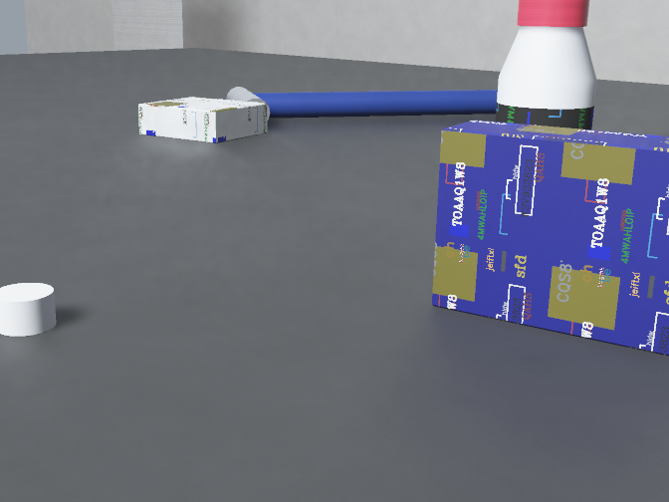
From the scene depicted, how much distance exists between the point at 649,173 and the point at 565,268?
43 millimetres

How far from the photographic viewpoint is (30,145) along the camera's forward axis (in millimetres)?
676

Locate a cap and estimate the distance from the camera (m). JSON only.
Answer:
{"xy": [24, 309], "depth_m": 0.292}

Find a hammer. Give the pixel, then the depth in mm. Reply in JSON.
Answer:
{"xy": [371, 103], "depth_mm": 859}

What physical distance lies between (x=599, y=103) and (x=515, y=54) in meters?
0.688

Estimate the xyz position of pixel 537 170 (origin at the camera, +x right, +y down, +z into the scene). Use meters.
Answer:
(0.070, -0.028, 0.300)

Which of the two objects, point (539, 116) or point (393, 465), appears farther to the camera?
point (539, 116)

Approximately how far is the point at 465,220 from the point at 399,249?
94 mm

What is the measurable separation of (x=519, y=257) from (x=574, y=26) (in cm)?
12.2

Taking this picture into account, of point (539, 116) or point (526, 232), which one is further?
point (539, 116)

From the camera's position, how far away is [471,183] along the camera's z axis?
0.314 m

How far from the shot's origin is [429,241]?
0.425m

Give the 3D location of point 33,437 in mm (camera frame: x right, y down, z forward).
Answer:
(-81, 50, 227)

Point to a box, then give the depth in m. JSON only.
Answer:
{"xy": [588, 232], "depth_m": 0.296}

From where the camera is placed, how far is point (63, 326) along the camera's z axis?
12.02 inches

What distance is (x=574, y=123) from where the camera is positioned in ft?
1.241

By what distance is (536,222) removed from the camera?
30.5 cm

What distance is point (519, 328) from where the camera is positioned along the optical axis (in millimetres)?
314

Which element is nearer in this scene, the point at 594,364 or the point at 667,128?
the point at 594,364

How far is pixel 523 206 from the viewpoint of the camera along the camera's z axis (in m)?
0.306
